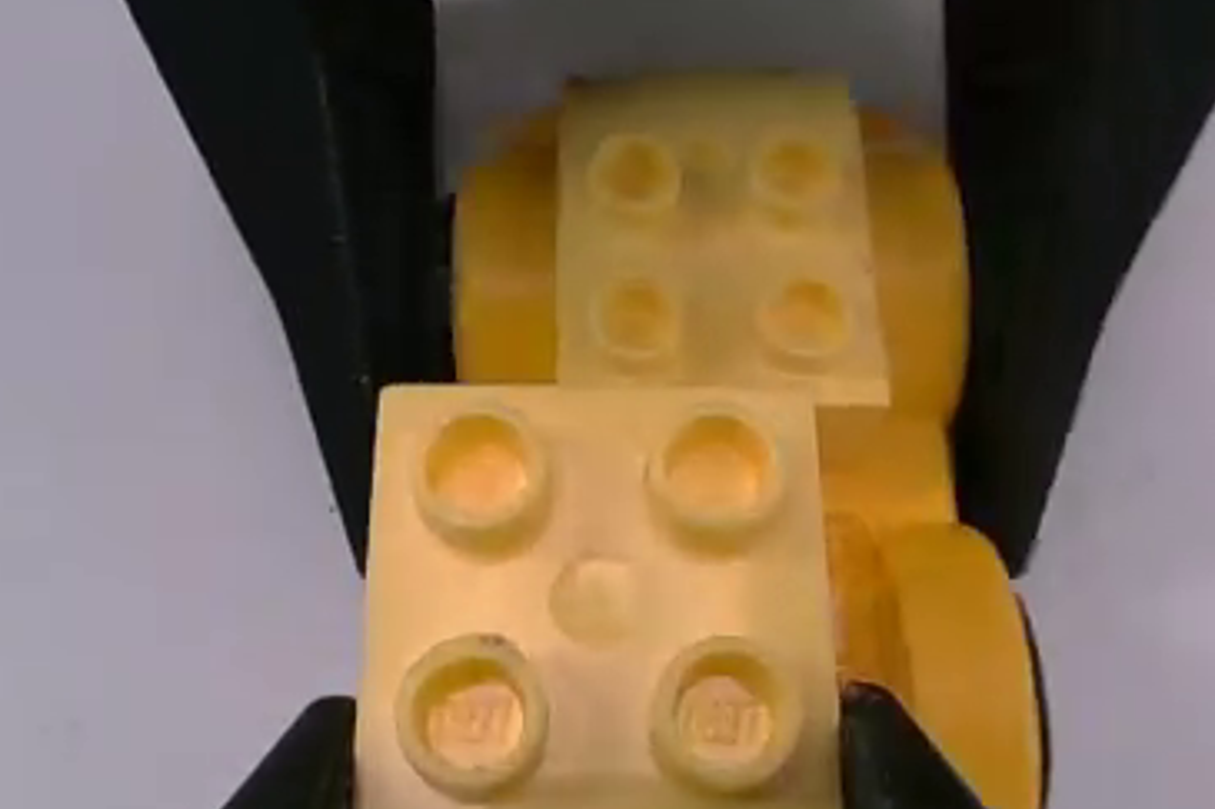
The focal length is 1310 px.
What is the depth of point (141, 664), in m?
0.153
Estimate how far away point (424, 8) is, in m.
0.165
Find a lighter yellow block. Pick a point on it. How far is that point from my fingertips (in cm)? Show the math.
Where the fingertips would meet: at (596, 767), depth ≈ 9.5 cm
Lighter yellow block: at (710, 258), depth ≈ 12.9 cm
Ahead = object depth − fingertip depth = 12.9 − 9.5 = 3.4 cm
Right of the fingertips ≈ 1.1 cm
Down from the fingertips ≈ -3.8 cm
Distance = √(ahead² + right² + down²) = √(3.4² + 1.1² + (-3.8)²) = 5.2 cm
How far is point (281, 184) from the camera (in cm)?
12.5
